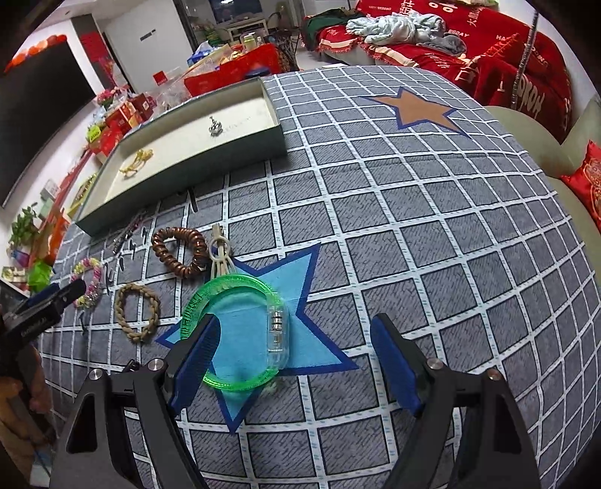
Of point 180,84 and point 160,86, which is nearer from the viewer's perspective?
point 180,84

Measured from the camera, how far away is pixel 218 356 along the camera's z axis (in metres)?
0.136

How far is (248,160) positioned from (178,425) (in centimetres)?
23.8

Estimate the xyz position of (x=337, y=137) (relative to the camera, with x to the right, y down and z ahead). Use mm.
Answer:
(47, -129, 223)

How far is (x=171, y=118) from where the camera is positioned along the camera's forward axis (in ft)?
1.007

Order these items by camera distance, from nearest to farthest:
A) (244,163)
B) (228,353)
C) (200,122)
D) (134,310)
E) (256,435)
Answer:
1. (256,435)
2. (228,353)
3. (134,310)
4. (244,163)
5. (200,122)

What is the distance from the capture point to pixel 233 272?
0.163 meters

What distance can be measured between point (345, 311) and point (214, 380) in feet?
0.311

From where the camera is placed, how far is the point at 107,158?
0.276m

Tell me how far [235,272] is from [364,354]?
0.340 feet

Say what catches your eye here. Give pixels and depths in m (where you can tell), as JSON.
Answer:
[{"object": "green bracelet", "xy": [240, 331]}, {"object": "table", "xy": [432, 226], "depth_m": 0.155}]

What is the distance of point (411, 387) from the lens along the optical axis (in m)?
0.065

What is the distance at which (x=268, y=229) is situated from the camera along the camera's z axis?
0.177 m

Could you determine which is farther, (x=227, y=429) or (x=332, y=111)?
(x=332, y=111)

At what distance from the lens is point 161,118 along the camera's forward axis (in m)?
0.302

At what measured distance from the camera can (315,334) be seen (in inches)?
5.29

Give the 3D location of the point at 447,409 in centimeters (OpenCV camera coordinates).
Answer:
(4.7, 4.6, 4.7)

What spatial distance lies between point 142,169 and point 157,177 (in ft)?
0.414
